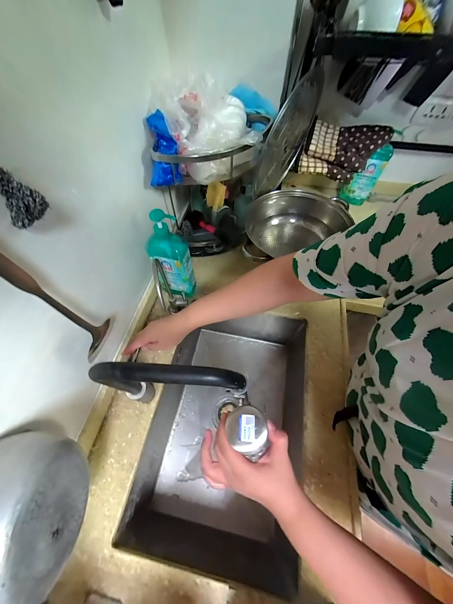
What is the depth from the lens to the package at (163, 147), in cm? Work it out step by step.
Opposite edges: (158, 109), (165, 186)
Real size across the view ≈ 17.5 cm
Size in pixels = √((165 − 158)² + (186 − 109)²) = 77 px
Focal length ≈ 220 px
Depth = focal length × real size ÷ size in pixels = 220 × 17.5 ÷ 77 = 50.0 cm
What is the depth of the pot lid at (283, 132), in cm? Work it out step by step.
Opposite edges: (321, 65), (253, 199)
Real size across the view ≈ 42.1 cm
Size in pixels = √((321 − 253)² + (199 − 65)²) = 150 px
Depth = focal length × real size ÷ size in pixels = 220 × 42.1 ÷ 150 = 61.7 cm
